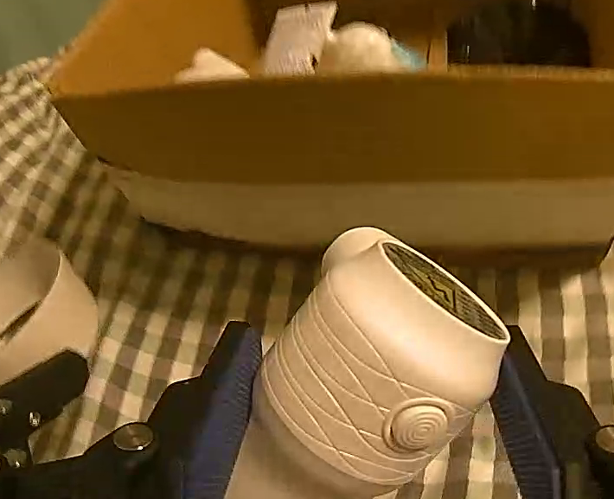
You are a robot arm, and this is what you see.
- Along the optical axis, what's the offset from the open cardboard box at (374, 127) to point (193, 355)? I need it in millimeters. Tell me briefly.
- Approximately 68 millimeters.
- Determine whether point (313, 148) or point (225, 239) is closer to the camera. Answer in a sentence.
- That would be point (313, 148).
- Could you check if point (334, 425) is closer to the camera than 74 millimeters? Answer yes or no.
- No
